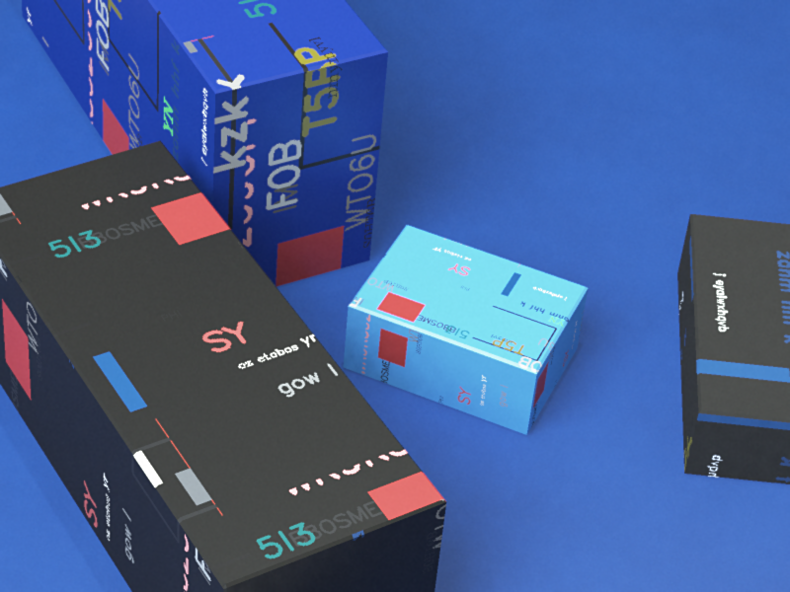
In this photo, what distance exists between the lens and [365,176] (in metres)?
0.730

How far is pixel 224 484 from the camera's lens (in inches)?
23.35

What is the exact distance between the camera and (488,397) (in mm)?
697

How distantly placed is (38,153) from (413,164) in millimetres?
135

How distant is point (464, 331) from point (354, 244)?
7.2 cm

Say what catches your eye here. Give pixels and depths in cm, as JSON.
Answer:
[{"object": "box", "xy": [464, 329], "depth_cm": 69.3}]

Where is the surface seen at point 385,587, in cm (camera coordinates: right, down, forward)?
(-0.3, 8.0, 60.6)

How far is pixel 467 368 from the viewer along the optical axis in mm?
693

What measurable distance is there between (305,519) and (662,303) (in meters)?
0.211

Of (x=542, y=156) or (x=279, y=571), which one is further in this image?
(x=542, y=156)

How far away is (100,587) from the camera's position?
2.104ft

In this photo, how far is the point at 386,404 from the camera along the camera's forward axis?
0.707 meters

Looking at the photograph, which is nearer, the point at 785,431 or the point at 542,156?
the point at 785,431

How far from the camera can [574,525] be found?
2.210 ft

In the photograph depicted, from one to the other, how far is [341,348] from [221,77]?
0.102 meters

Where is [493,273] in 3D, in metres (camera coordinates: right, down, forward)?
(0.032, -0.007, 0.714)

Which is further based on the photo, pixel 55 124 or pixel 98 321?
pixel 55 124

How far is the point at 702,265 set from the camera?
72.5 centimetres
